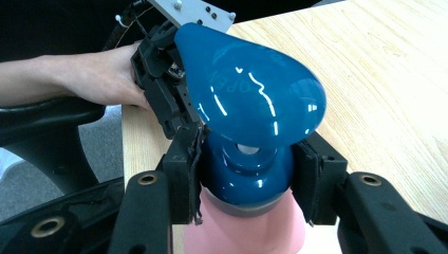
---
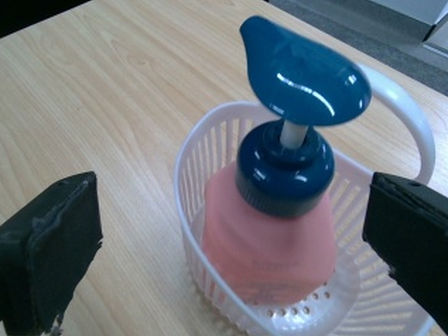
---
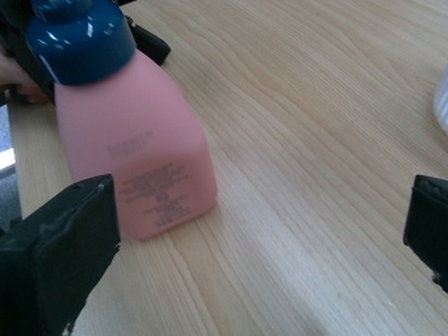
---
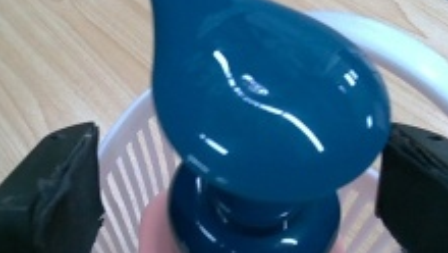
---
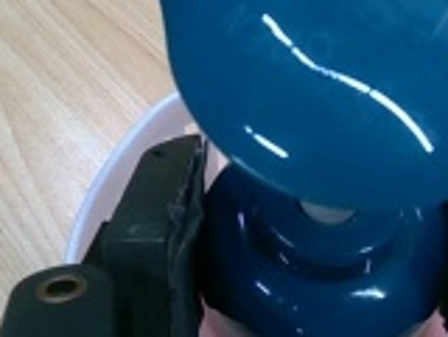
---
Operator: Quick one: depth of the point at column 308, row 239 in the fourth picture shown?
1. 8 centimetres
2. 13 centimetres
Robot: 1. 8 centimetres
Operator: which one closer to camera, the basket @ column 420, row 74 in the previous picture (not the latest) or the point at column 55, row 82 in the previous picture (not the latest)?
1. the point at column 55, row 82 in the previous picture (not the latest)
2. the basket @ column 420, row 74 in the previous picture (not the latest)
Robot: 2. the basket @ column 420, row 74 in the previous picture (not the latest)
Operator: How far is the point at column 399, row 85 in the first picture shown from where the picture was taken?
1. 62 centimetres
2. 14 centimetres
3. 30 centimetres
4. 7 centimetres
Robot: 3. 30 centimetres
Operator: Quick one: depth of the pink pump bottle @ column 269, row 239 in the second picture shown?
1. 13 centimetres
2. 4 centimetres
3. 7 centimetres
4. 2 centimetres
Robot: 1. 13 centimetres
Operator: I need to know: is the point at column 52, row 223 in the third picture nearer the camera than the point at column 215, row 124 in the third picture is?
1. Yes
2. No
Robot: 1. Yes
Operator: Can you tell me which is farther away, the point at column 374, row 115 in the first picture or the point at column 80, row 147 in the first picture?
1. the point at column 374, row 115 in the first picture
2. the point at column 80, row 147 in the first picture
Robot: 2. the point at column 80, row 147 in the first picture
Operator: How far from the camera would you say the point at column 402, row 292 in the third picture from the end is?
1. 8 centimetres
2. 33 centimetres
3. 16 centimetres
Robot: 3. 16 centimetres
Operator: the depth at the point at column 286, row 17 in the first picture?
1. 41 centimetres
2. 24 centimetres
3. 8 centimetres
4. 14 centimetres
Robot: 1. 41 centimetres
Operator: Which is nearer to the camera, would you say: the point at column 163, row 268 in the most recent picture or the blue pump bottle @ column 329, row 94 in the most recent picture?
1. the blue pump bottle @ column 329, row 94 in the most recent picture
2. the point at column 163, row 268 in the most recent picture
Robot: 1. the blue pump bottle @ column 329, row 94 in the most recent picture
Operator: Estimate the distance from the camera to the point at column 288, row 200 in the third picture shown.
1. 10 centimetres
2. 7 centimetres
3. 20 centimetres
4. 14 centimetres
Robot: 3. 20 centimetres
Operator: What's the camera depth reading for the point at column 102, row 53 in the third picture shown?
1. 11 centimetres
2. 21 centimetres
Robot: 1. 11 centimetres
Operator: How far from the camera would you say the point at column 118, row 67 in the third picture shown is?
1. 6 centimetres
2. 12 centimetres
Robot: 2. 12 centimetres
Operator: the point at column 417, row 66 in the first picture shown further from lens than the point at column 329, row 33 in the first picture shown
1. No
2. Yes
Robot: 1. No
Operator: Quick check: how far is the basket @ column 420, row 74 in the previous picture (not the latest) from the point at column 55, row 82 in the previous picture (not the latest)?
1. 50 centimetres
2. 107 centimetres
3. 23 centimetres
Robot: 3. 23 centimetres
